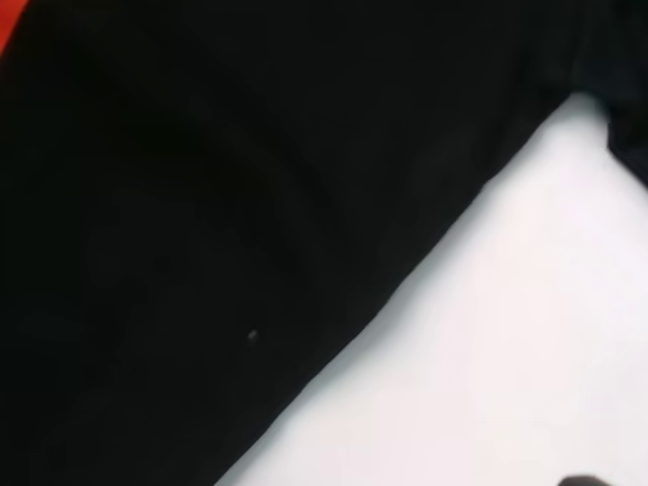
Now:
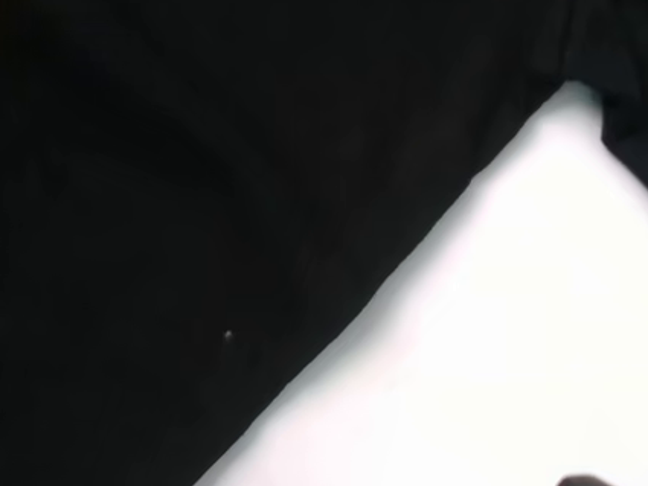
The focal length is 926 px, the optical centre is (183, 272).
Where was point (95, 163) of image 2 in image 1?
[127, 171]
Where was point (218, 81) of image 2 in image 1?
[243, 93]
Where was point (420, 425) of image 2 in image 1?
[437, 420]
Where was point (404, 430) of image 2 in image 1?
[422, 425]
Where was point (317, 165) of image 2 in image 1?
[338, 172]
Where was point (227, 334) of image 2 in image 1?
[251, 334]
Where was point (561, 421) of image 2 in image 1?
[573, 415]
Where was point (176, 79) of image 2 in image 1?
[203, 92]
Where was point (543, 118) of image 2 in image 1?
[552, 125]
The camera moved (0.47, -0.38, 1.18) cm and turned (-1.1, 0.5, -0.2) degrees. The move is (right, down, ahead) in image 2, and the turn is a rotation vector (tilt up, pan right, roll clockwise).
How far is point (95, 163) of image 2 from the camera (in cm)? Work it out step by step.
Same point in image 1: (127, 171)
Lens distortion: small
Without the rotation = (127, 171) rotated by (1.1, -0.5, 0.2) degrees = (119, 153)
Disparity in x = 119 - 95 = 24 px
Pixels from centre = 119 - 183 = -64 px
Depth = (focal length * move right - pixels from centre * move ahead) / disparity = (926 * 0.47 - (-64) * 1.18) / 24 = (435.22 - (-75.52)) / 24 = 510.74 / 24 = 21.3 cm
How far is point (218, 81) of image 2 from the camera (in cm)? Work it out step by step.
Same point in image 1: (243, 93)
Lens distortion: small
Without the rotation = (243, 93) rotated by (1.1, -0.5, 0.2) degrees = (236, 75)
Disparity in x = 236 - 218 = 18 px
Pixels from centre = 236 - 183 = 53 px
Depth = (focal length * move right - pixels from centre * move ahead) / disparity = (926 * 0.47 - 53 * 1.18) / 18 = (435.22 - 62.54) / 18 = 372.68 / 18 = 20.7 cm
